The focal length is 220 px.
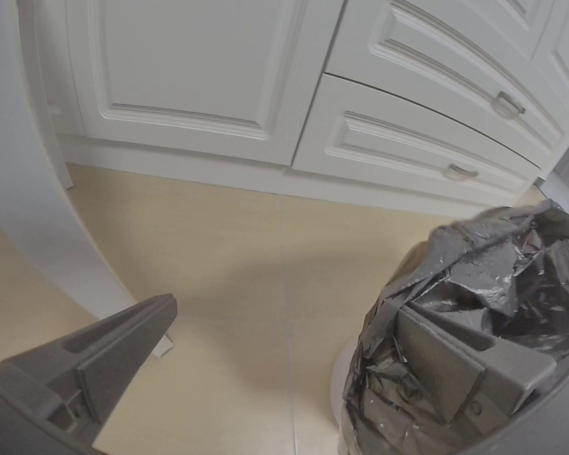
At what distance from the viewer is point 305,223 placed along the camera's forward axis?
1.471ft

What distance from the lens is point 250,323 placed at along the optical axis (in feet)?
1.013

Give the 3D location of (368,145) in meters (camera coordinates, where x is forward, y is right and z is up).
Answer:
(0.377, 0.154, 0.146)

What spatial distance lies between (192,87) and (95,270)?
11.70 inches

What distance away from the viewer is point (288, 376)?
0.276 m

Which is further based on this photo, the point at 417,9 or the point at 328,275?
the point at 328,275

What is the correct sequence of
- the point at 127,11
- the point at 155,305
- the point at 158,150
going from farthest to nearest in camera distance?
1. the point at 158,150
2. the point at 127,11
3. the point at 155,305

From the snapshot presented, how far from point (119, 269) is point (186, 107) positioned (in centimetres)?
27.4

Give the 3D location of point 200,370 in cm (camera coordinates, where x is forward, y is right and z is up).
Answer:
(25.3, -10.3, -18.4)

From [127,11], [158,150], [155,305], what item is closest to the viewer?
[155,305]

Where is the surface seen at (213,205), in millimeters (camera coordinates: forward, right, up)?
(419, -137, 41)

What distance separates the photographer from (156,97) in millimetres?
278

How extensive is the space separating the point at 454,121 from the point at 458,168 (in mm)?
130

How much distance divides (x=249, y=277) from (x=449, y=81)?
0.463 meters

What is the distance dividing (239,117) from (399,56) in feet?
0.872

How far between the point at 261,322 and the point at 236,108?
0.320m

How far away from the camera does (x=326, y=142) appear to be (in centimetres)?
37.1

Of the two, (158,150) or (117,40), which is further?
(158,150)

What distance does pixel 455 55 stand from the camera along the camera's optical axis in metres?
0.234

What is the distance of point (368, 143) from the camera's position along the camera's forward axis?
1.228 ft

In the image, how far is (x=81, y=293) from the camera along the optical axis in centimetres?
8.7

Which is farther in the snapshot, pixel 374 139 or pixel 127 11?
pixel 374 139

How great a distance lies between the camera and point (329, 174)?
0.429 m
